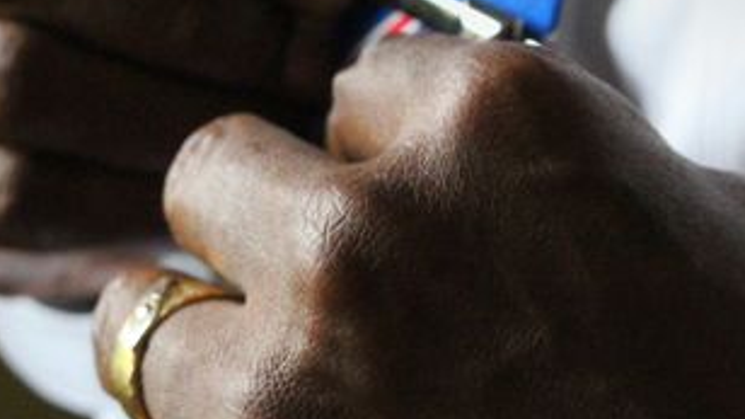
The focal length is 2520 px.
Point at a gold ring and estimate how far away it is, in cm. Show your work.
Position in the image: (141, 335)
Opposite edges: (117, 400), (182, 274)
Size in pixels = √((182 − 117)² + (400 − 274)²) = 142 px
Real size ≈ 1.9 cm
Depth = focal length × real size / size in pixels = 2520 × 1.9 / 142 = 33.7 cm
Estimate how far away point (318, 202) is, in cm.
30.8
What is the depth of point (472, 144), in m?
0.305
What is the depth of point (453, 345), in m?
0.302
